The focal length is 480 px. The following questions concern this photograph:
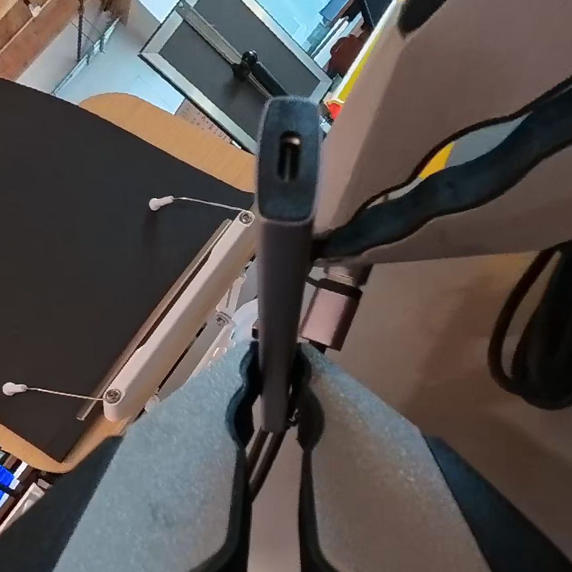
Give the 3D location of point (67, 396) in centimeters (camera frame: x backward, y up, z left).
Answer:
(-36.7, -9.0, 17.5)

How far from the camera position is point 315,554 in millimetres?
65

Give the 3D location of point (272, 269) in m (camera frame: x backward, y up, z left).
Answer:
(-0.074, 0.001, 0.002)

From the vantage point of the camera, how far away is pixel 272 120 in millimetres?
72

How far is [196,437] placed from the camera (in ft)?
0.295

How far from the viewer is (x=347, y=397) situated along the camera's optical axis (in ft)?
0.339

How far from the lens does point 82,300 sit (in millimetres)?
412

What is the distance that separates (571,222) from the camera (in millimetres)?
113

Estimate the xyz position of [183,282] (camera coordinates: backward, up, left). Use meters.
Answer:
(-0.420, -0.002, 0.090)

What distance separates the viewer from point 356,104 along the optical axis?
112mm

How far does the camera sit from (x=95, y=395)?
1.208 feet

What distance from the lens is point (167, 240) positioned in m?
0.443
